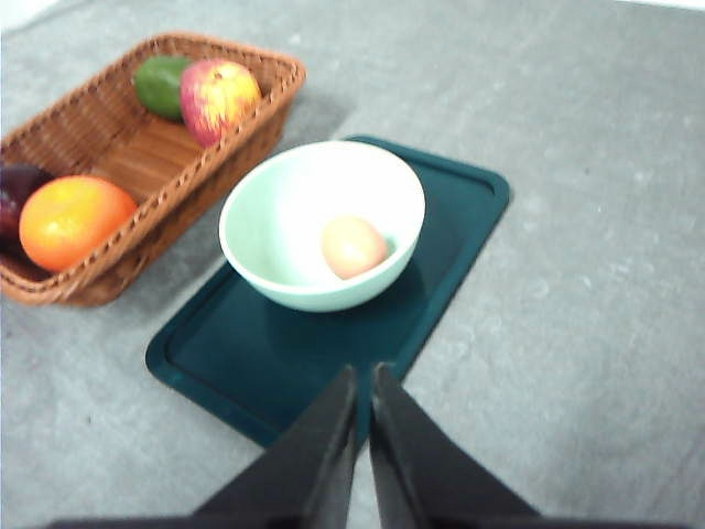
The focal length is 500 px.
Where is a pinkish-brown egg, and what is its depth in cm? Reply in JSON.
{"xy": [353, 246], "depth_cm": 33.9}
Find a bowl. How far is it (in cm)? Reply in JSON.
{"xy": [274, 230], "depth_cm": 35.9}
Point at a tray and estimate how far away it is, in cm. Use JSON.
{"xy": [274, 364], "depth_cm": 32.4}
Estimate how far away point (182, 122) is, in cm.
50.0
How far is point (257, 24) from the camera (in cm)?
63.5
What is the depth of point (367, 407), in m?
0.298
